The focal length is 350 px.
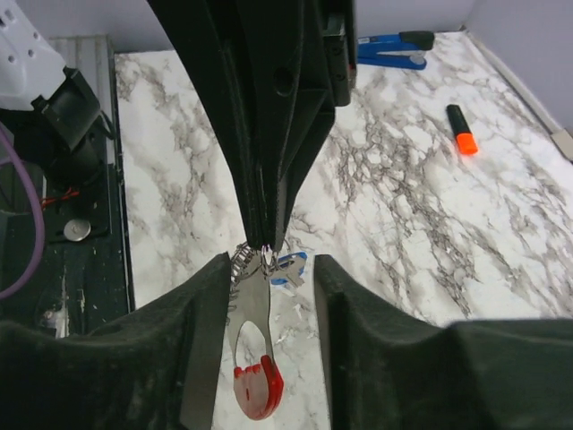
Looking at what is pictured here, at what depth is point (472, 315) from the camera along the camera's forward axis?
1.414ft

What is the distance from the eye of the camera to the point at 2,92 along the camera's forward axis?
0.302 m

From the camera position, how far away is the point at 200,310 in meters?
0.090

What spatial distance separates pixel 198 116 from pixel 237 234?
0.209 m

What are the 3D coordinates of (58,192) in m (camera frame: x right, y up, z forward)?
(-0.286, 0.031, 0.435)

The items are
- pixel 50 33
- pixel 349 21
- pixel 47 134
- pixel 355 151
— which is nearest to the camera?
pixel 349 21

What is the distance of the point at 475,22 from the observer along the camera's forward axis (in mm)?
769

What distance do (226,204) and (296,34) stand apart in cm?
36.7

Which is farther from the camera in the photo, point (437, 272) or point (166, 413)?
point (437, 272)

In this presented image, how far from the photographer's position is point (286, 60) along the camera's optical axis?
0.383 ft

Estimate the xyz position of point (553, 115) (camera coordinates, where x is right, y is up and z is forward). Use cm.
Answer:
(49.2, 18.8, 64.5)

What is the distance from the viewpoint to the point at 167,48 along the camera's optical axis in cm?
64.4

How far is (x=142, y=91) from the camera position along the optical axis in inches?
21.62

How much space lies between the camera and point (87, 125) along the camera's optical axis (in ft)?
1.240

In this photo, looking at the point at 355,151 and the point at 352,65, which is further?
the point at 355,151

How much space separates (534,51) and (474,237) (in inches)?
17.18

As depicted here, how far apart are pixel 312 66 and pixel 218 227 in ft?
1.075
